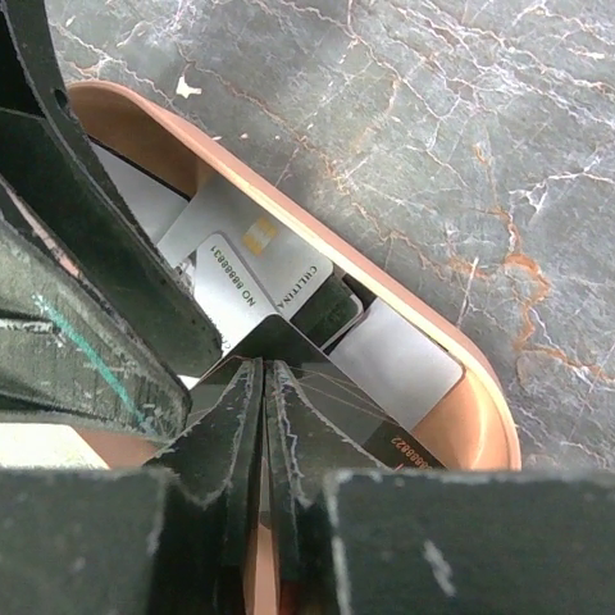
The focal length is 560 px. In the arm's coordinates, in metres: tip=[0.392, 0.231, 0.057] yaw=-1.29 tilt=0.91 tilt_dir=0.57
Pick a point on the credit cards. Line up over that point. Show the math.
Credit cards: at (268, 276)
Going straight down, the gripper lands at: (310, 353)
Gap right in the picture ≈ -0.010 m
Gap up in the picture ≈ 0.027 m
Picture right, in the arm's axes = (cos(yaw), sin(yaw)) = (cos(-1.29), sin(-1.29)) = (0.277, -0.961)
Picture up, in the arm's axes = (-sin(yaw), cos(yaw)) = (0.961, 0.277)
Move = gap right × picture right + gap up × picture up = -0.010 × (0.277, -0.961) + 0.027 × (0.961, 0.277) = (0.023, 0.017) m
Goal = tip + move = (0.392, 0.231) + (0.023, 0.017) = (0.415, 0.248) m
Distance to move = √(0.023² + 0.017²) = 0.029 m
Lined up already (within 0.02 m)? 0.029 ≥ 0.02, so no
